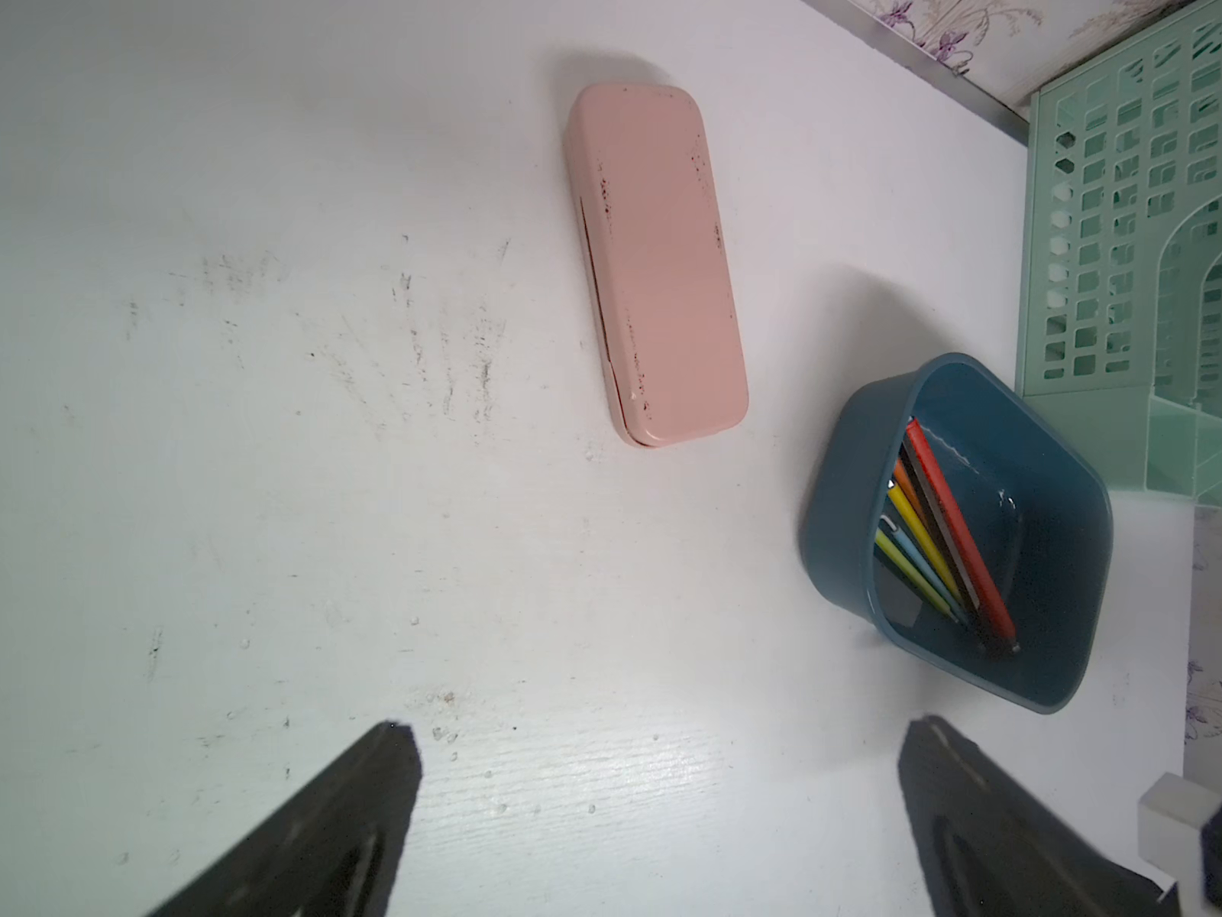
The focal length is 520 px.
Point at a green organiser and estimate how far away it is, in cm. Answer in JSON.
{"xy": [1218, 144], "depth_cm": 34.4}
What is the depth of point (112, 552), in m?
0.187
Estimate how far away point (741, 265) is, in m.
0.310
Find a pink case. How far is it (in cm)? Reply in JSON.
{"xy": [633, 138], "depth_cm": 24.6}
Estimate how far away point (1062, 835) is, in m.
0.066
